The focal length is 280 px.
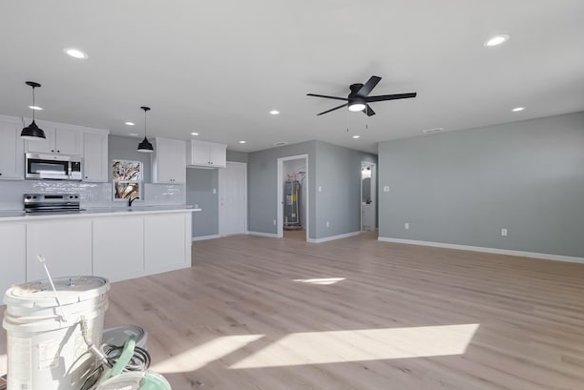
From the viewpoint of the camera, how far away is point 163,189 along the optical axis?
263 inches

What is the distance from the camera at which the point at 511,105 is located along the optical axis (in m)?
4.34

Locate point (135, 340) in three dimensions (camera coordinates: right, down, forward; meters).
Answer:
(-0.46, 0.43, 0.83)

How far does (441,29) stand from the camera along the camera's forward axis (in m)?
2.33

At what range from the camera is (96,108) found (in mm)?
4255

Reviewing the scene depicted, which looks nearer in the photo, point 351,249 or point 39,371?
point 39,371

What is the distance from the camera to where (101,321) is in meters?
0.83

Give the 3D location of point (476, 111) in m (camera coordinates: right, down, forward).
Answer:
(2.98, -1.36, 4.61)

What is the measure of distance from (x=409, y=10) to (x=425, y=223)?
5.26 metres

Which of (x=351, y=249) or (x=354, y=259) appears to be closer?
(x=354, y=259)

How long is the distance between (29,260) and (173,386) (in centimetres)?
271

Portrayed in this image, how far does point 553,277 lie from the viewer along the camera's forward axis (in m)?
4.00

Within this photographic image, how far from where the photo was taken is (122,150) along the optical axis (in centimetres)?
623

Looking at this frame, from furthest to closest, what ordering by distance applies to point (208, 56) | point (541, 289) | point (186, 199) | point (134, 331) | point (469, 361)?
1. point (186, 199)
2. point (541, 289)
3. point (208, 56)
4. point (469, 361)
5. point (134, 331)

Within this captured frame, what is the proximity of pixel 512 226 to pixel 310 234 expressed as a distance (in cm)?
405

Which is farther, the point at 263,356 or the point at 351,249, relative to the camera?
the point at 351,249

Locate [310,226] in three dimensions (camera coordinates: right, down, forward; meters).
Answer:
(0.45, 0.77, 6.98)

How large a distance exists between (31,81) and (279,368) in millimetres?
4090

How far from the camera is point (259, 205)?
8.27 meters

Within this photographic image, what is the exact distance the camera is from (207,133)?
6.08 meters

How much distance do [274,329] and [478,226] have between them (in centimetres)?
513

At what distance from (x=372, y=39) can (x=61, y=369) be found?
9.24 feet

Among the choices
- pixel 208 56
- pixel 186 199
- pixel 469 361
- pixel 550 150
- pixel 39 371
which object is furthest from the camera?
pixel 186 199
